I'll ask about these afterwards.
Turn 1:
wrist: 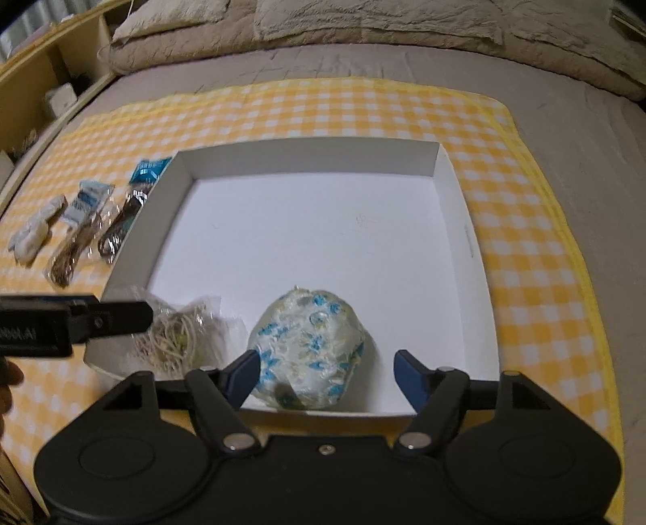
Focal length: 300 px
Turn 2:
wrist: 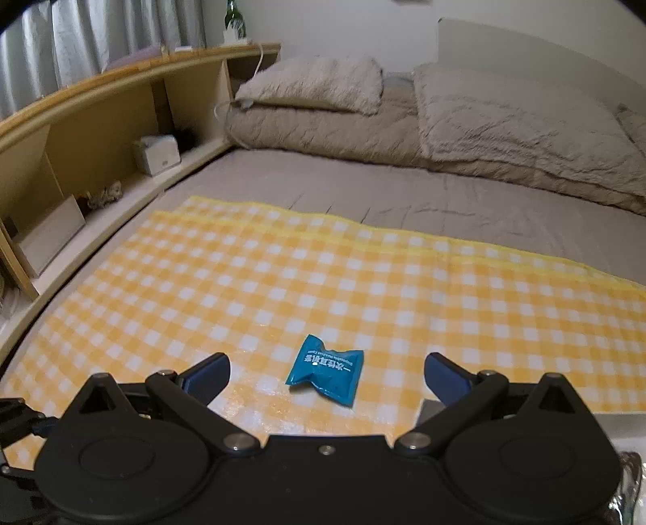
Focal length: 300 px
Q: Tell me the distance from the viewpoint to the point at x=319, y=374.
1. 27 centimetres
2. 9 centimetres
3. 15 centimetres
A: 1.
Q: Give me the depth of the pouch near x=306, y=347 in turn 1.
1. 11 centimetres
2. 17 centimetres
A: 2.
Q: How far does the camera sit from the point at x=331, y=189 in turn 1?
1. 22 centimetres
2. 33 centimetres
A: 2.
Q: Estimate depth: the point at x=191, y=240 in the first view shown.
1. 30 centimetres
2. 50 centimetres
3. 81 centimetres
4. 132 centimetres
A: 1.
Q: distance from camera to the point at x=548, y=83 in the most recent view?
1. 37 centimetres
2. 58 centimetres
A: 2.
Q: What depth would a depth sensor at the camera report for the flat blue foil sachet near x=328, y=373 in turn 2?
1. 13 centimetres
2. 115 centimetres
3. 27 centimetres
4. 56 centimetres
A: 3.
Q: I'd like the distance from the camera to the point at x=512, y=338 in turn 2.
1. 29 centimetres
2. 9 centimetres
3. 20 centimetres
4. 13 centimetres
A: 1.
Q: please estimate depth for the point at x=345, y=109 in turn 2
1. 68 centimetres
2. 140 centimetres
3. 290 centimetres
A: 1.
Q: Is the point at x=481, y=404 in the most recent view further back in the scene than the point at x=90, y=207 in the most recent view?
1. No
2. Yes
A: 1.
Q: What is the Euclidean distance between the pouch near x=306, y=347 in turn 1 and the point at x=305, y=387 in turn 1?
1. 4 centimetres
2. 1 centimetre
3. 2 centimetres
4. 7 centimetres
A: 3.
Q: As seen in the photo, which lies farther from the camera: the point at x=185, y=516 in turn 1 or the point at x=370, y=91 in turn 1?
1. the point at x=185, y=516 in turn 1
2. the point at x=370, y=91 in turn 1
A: 2.
